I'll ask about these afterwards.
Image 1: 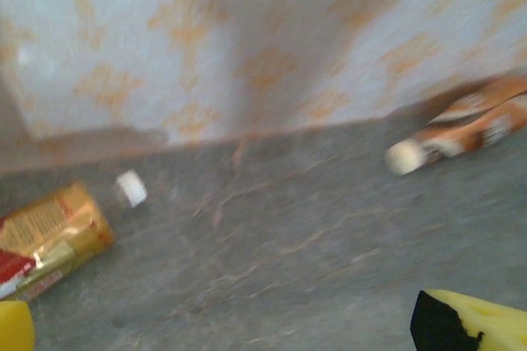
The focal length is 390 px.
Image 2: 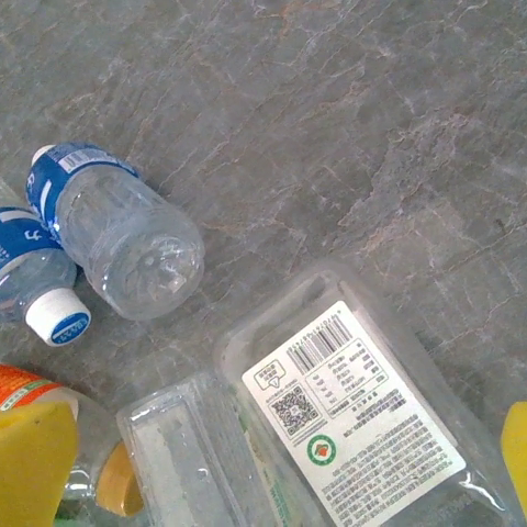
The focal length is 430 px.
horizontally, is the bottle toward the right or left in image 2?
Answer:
left
